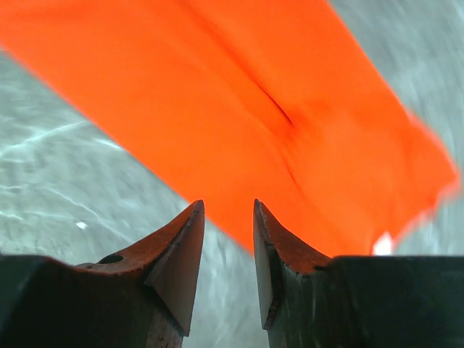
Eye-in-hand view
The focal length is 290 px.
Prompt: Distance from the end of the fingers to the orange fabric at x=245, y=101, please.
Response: The orange fabric at x=245, y=101 is 151 mm away.

